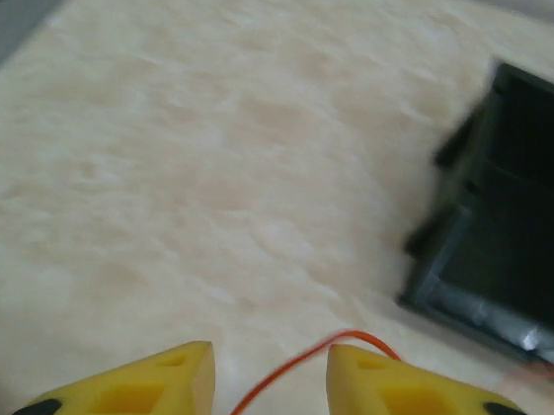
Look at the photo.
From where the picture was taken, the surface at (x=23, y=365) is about 8 in away.
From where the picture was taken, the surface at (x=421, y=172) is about 12 in away.
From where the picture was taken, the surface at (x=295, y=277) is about 10 in away.
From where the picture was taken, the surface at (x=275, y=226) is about 11 in away.
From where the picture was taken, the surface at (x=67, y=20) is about 14 in away.
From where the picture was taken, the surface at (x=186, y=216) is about 10 in away.
